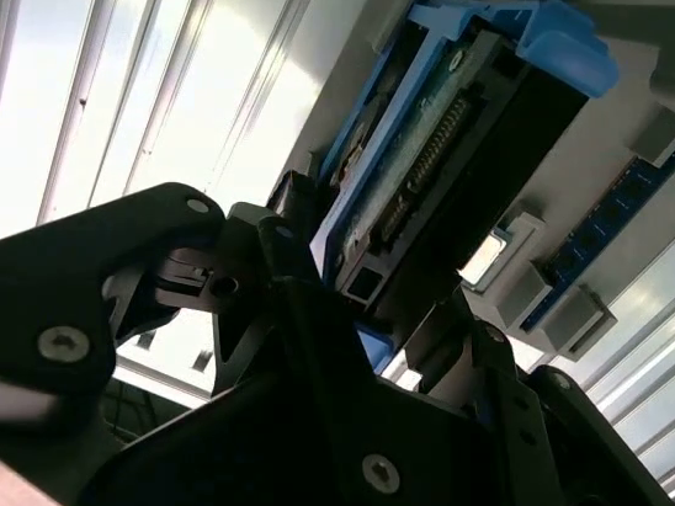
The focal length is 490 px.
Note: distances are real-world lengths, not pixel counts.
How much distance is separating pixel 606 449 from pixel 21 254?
4.41 inches

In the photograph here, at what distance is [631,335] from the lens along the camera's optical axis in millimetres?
315

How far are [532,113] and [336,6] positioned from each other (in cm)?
16.3

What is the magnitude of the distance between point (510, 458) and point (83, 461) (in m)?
0.063

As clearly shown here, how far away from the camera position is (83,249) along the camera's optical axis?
79 millimetres

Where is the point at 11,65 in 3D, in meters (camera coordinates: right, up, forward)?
(-0.163, 0.094, 0.242)

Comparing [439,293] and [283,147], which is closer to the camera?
[439,293]

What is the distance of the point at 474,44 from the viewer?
104 mm

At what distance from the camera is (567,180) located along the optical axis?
0.842 ft

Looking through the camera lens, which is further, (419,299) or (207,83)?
(207,83)

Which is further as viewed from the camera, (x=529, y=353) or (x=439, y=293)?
(x=529, y=353)

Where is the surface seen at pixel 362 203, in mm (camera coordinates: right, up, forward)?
(7, 13, 130)

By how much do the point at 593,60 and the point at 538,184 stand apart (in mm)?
181

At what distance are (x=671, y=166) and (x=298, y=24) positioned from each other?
186 mm

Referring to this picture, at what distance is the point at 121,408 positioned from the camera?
143.8cm

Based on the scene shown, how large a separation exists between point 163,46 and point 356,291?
188mm

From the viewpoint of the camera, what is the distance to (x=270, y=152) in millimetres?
261

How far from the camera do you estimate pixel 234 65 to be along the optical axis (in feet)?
0.789

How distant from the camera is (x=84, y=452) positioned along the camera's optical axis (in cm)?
6.1

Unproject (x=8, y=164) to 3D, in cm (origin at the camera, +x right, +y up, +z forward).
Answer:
(-18.3, 4.9, 26.7)

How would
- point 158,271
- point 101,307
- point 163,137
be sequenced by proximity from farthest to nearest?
point 163,137 > point 158,271 > point 101,307

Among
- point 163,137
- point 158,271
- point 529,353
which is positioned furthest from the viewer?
point 529,353

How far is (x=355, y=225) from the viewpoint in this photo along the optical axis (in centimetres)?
12.7
